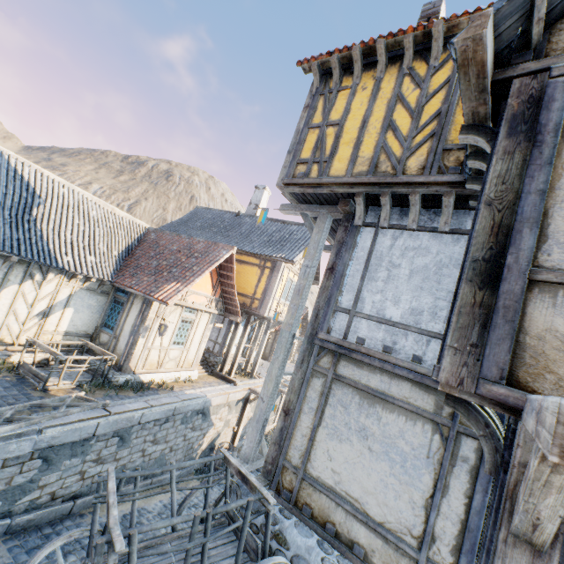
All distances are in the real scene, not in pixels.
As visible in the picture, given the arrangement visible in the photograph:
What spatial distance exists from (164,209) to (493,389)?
86.2 m

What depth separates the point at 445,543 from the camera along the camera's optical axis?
379cm

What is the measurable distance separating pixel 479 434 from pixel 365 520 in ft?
9.76

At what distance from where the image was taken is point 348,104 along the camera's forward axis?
6023 mm

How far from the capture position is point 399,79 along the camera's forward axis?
552 cm

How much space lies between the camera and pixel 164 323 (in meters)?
10.6

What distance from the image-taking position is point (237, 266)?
16.0 metres

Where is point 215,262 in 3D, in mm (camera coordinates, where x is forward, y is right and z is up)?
(11500, -2713, 809)

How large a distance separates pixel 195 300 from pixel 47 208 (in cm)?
607

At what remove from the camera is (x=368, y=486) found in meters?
4.42

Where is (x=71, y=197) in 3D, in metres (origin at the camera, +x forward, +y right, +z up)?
(11.00, -8.20, 3.28)

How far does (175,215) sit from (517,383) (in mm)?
85477

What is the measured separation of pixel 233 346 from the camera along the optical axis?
16.8m

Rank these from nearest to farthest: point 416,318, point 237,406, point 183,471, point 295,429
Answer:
point 416,318 → point 295,429 → point 183,471 → point 237,406

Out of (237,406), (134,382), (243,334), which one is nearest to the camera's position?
(134,382)

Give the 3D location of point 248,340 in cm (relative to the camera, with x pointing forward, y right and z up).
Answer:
(1820, -213, -378)

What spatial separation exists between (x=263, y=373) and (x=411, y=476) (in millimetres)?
16914

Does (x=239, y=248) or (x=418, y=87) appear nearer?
(x=418, y=87)

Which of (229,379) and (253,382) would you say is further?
(253,382)

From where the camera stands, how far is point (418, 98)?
5234mm

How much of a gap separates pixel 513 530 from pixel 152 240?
1455 cm

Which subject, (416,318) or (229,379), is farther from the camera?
(229,379)

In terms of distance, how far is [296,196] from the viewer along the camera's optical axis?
6734 millimetres
